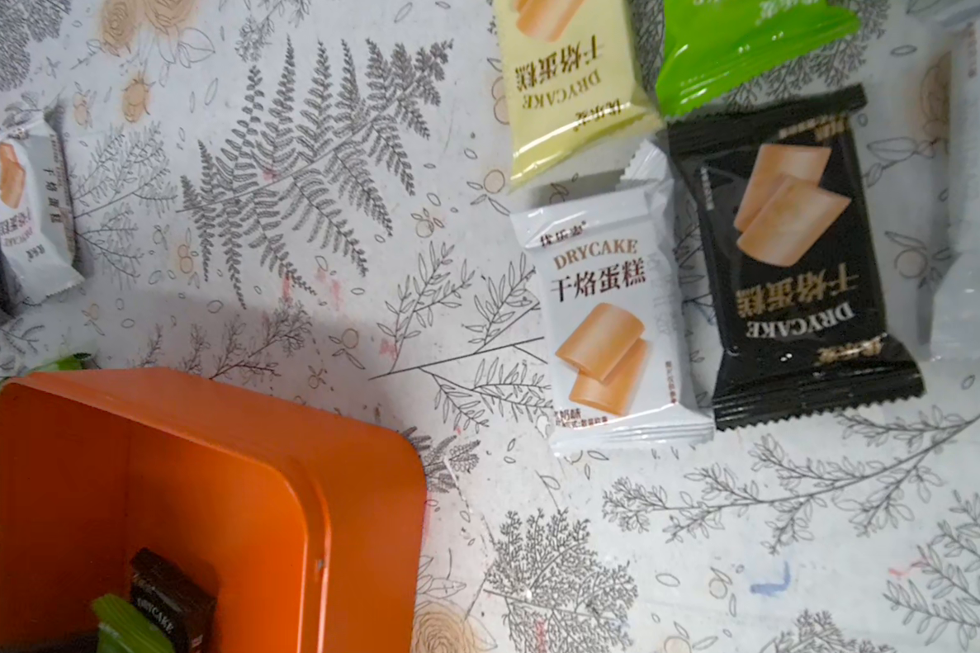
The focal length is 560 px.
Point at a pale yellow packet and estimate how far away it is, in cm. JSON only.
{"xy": [572, 75], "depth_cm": 17.7}
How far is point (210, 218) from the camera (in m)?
0.263
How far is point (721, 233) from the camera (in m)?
0.163
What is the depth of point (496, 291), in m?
0.208
